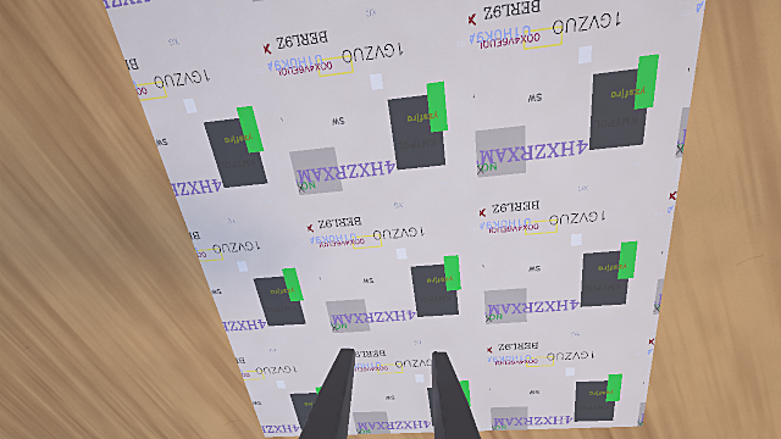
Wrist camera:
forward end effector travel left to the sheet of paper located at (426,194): 5.2 cm
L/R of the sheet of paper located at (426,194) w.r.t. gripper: right
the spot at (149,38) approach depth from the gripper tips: 5.7 cm
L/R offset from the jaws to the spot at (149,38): left by 9.4 cm
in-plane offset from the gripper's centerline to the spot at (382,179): left by 0.6 cm, up by 4.7 cm
